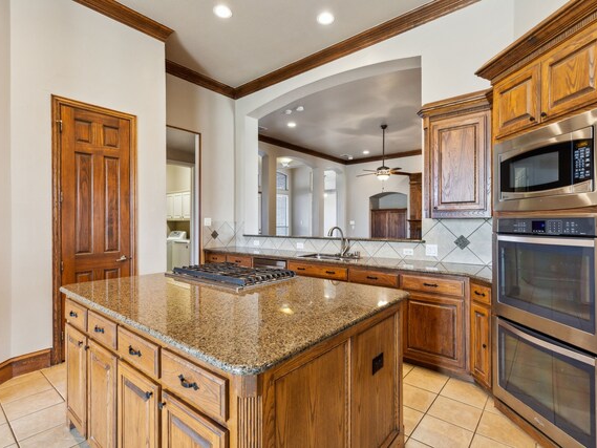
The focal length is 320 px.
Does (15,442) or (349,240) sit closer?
(15,442)

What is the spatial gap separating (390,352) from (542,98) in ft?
5.32

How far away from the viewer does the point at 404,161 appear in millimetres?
8757

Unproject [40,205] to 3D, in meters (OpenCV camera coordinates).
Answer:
(-2.14, -0.16, 2.72)

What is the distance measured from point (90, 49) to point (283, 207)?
7.96 m

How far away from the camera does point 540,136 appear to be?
1734 millimetres

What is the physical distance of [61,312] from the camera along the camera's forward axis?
9.43 ft

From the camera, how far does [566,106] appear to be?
1620 millimetres

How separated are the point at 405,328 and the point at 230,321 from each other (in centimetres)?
198

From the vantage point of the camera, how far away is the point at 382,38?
11.0 feet

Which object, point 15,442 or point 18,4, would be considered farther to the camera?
point 18,4

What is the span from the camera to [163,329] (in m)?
1.15

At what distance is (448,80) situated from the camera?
9.67 ft

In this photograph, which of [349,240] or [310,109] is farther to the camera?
[310,109]

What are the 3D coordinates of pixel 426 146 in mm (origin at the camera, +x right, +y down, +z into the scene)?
(1161, -702, 2881)

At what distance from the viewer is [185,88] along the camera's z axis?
432 centimetres

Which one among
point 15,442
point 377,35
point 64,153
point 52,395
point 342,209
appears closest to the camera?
point 15,442

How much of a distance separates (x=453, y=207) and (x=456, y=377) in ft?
4.51

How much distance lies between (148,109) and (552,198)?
11.6 feet

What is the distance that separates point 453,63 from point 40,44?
3.57m

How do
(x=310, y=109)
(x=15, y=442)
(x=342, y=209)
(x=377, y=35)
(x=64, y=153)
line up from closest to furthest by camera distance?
(x=15, y=442) < (x=64, y=153) < (x=377, y=35) < (x=310, y=109) < (x=342, y=209)

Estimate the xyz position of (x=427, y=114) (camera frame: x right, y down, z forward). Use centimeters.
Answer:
(116, -98, 285)

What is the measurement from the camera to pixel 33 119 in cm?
268
